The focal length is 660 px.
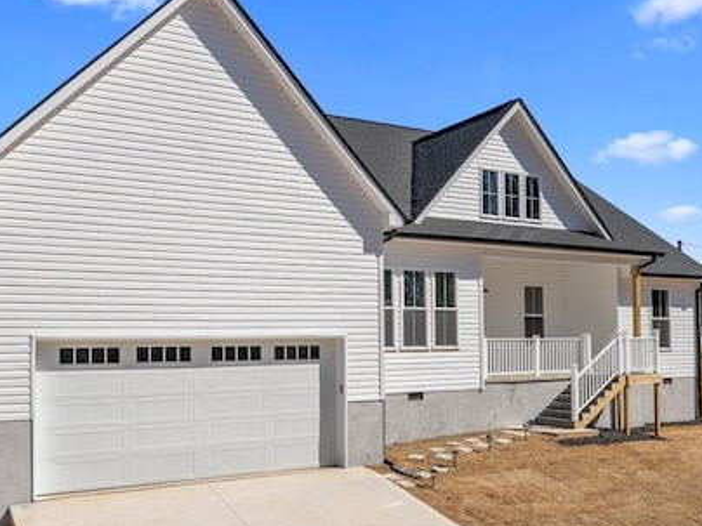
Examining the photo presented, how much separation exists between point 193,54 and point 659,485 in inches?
439

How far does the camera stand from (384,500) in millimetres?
9882

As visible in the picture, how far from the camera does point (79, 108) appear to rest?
966cm

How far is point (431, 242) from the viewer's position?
14.7 m

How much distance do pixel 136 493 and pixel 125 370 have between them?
1837 mm

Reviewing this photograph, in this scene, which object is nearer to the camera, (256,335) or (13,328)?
(13,328)

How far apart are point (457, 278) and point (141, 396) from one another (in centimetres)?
796

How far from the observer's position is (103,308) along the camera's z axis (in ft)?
31.2

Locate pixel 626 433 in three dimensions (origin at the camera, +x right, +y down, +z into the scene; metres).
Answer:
(6.54, 4.06, 15.79)

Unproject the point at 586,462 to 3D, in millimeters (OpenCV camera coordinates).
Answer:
(4568, 3892, 12838)

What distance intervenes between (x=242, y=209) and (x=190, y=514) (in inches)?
189

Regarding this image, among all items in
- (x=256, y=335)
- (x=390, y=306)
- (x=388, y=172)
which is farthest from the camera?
(x=388, y=172)

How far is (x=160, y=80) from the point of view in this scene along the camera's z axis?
10382 millimetres

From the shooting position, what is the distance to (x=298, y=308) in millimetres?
11211

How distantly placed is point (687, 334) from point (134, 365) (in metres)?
16.6

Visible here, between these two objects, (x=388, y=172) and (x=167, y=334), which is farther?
(x=388, y=172)

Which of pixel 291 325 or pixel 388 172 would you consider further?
pixel 388 172

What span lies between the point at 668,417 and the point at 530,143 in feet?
29.2

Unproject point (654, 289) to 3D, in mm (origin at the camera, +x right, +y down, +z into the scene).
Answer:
(8725, 768, 19367)

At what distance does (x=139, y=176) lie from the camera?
997cm

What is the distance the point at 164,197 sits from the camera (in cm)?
1015

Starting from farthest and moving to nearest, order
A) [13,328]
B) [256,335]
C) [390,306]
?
1. [390,306]
2. [256,335]
3. [13,328]

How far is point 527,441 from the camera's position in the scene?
46.2ft
